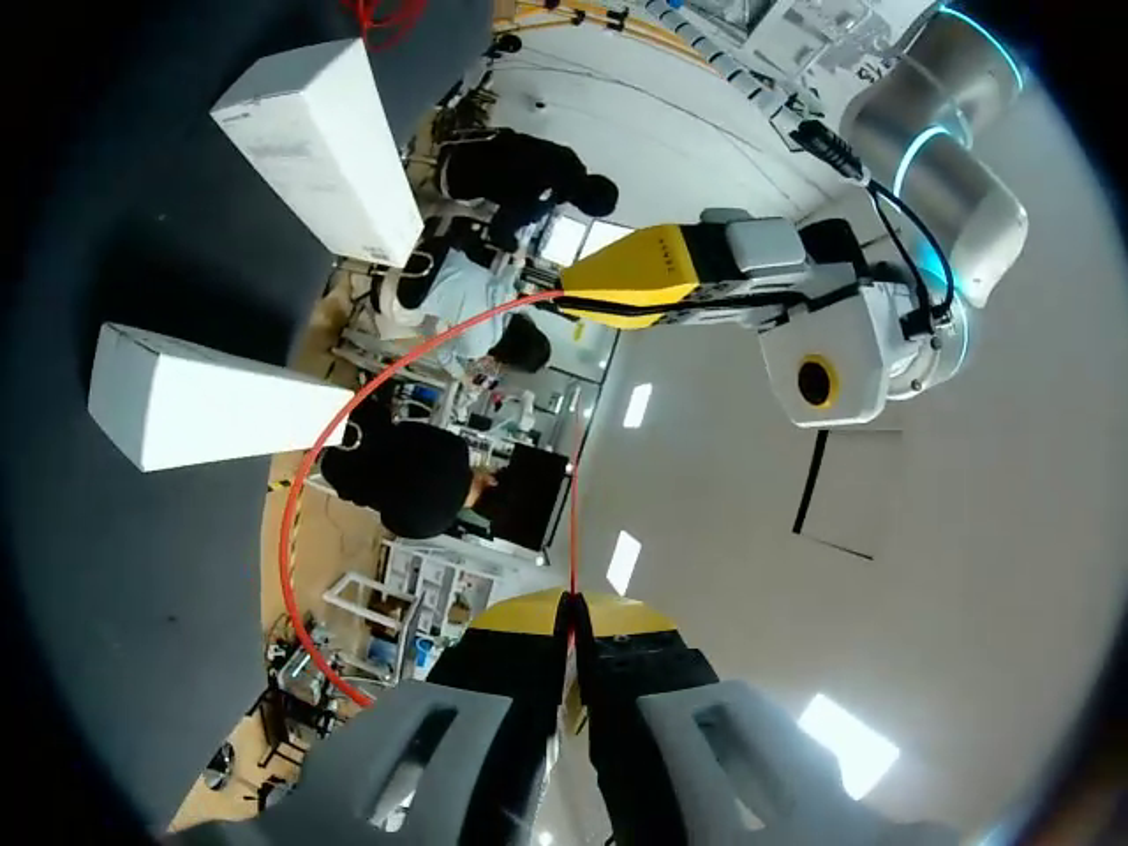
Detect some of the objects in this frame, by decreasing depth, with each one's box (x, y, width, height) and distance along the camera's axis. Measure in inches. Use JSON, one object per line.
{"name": "white shelf", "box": [382, 539, 115, 101], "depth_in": 165.2}
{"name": "black monitor", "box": [485, 444, 83, 106], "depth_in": 88.1}

